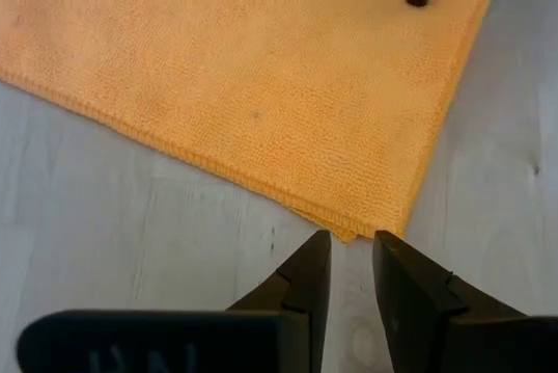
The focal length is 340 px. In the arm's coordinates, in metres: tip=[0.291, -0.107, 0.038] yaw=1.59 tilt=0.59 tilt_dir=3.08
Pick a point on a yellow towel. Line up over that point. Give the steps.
Yellow towel: pixel (285, 91)
Going straight down, the gripper lands at: (335, 256)
Error right in the image: about -0.025 m
Error up in the image: about 0.080 m
Image right, in the arm's axes = (cos(yaw), sin(yaw)) = (cos(1.59), sin(1.59)) = (-0.019, 1.000)
Image up, in the arm's axes = (-sin(yaw), cos(yaw)) = (-1.000, -0.019)
Move = error right * image right + error up * image up = -0.025 * (-0.019, 1.000) + 0.080 * (-1.000, -0.019) = (-0.080, -0.027) m
New position = tip + move = (0.291, -0.107) + (-0.080, -0.027) = (0.211, -0.134) m
Distance to move = sqrt((-0.080)^2 + (-0.027)^2) = 0.084 m
Lined up already (within 0.02 m)? 0.084 >= 0.02, so no
